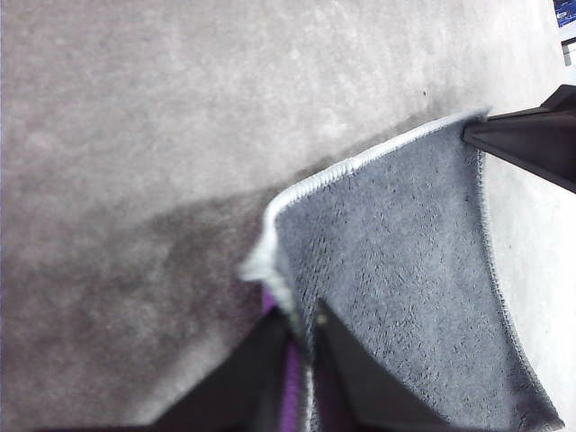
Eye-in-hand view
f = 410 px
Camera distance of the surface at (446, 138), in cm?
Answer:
25.4 centimeters.
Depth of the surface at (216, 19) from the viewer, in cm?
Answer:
14.6 centimeters.
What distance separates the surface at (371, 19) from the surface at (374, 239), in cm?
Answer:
11.9 centimeters.
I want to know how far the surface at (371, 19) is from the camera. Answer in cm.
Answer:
21.9 centimeters.
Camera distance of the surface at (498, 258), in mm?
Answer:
318 millimeters.
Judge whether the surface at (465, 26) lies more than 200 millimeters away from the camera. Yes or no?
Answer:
Yes.
